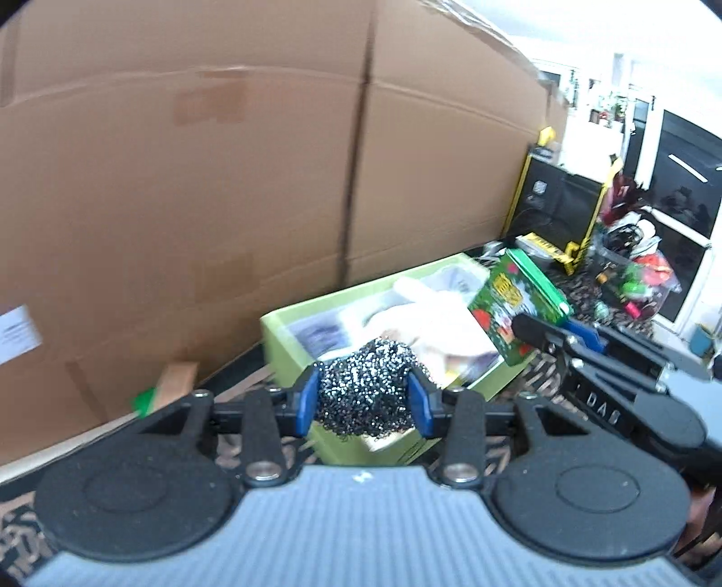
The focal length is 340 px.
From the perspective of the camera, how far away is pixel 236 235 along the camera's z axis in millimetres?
309

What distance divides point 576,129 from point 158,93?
184.4cm

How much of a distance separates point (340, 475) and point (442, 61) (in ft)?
1.642

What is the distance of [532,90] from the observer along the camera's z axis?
0.612 metres

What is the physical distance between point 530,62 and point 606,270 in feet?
1.645

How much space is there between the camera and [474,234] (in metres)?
0.682

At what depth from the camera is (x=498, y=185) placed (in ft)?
2.189

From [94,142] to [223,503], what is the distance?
25.6cm

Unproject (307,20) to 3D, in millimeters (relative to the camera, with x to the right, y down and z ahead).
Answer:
(-52, -256, 237)

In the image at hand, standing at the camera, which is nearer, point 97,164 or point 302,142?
point 97,164

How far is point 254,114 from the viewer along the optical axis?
25.8 cm

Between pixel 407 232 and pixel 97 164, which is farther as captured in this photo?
pixel 407 232

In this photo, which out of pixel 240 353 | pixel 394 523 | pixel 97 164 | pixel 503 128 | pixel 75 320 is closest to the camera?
pixel 394 523

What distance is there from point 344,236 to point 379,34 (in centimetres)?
25.8

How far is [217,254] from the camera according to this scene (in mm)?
302

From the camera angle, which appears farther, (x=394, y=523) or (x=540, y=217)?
(x=540, y=217)

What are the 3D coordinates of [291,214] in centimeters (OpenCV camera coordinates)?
(-7.6, -8.3, 34.6)

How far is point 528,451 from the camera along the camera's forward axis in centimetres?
6.5

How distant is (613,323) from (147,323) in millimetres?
753

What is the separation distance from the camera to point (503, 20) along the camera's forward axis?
2.029 meters

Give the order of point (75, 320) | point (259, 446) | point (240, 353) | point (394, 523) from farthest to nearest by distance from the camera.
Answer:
point (240, 353)
point (75, 320)
point (259, 446)
point (394, 523)

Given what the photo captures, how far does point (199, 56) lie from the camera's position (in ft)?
0.635

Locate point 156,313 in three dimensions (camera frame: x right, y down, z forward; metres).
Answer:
(-0.194, 0.019, 0.273)
